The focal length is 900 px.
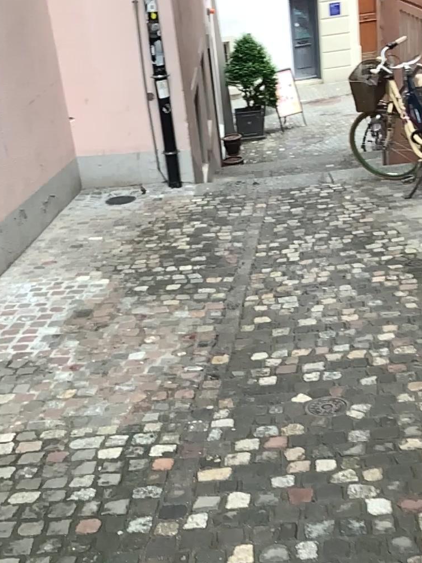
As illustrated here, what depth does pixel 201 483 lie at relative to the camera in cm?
318

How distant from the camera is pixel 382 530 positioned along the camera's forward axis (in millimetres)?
2753

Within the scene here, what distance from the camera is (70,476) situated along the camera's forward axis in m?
3.35

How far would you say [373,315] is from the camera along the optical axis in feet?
15.0

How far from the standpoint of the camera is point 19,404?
4.06 metres

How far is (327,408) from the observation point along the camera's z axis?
3.63 m

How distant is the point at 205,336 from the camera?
15.1 feet

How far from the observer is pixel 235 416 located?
3.68 meters
